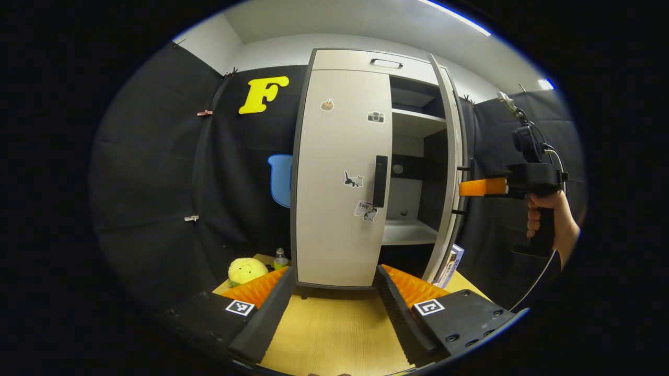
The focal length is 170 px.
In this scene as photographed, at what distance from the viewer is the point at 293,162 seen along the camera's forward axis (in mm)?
449

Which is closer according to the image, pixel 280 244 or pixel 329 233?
pixel 329 233

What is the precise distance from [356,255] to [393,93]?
0.711 m

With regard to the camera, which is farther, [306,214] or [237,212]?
[237,212]

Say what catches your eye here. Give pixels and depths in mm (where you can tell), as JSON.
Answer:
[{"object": "wooden table", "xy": [329, 334]}, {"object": "yellow plush toy", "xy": [245, 270], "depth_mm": 549}, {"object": "small bottle", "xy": [281, 257], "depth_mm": 611}]

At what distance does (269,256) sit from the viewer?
913 mm

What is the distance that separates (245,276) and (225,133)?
2.907 ft

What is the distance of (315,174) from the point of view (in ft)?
1.476

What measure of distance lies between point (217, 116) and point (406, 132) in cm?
110.5

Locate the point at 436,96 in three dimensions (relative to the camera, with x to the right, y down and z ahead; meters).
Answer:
(0.418, -0.436, 0.486)

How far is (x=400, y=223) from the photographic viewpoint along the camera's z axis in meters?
0.658

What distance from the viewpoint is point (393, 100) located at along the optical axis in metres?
0.625

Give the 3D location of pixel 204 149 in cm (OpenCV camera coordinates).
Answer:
(-80.0, -28.8, 77.7)

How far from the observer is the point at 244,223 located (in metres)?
0.882

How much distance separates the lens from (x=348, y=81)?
0.414 m

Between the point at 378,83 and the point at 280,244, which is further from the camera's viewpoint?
the point at 280,244

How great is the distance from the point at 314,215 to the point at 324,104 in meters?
0.368

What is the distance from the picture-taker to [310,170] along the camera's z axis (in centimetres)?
44.9
